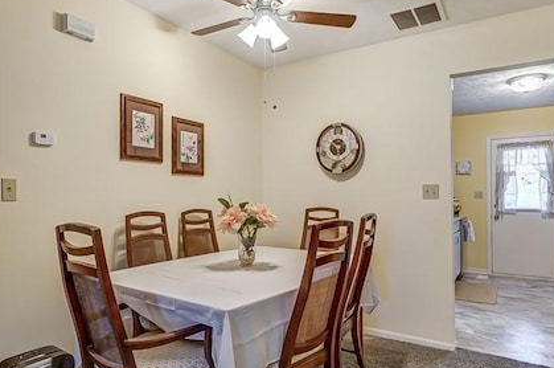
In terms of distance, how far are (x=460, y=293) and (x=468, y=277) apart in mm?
1090

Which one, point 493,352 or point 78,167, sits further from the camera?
point 493,352

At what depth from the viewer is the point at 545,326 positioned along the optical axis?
3.65 metres

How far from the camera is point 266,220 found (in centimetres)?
228

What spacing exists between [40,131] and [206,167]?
56.1 inches

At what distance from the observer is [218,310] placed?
4.86 ft

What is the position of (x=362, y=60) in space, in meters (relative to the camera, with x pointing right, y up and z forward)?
(0.72, 1.05, 3.49)

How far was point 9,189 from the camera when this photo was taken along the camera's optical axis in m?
1.92

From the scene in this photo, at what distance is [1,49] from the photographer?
192 centimetres

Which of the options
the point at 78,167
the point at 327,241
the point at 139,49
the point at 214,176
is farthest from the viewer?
the point at 214,176

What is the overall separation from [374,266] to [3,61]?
2935 mm

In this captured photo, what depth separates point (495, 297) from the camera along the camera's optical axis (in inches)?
184

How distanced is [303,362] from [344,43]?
8.52ft

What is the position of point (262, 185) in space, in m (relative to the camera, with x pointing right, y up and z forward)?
(-0.16, -0.02, 4.00)

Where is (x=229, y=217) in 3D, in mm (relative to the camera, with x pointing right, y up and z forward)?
(-270, -190, 2215)

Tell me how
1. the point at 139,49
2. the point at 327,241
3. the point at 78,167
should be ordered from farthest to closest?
1. the point at 139,49
2. the point at 78,167
3. the point at 327,241

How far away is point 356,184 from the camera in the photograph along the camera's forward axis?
3518 mm

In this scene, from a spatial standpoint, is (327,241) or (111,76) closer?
(327,241)

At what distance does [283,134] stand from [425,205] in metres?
1.46

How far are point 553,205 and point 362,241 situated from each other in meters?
4.90

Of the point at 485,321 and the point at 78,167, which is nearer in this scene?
the point at 78,167

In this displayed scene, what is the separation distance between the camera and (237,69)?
373 centimetres

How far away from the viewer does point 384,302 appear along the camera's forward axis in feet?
11.0
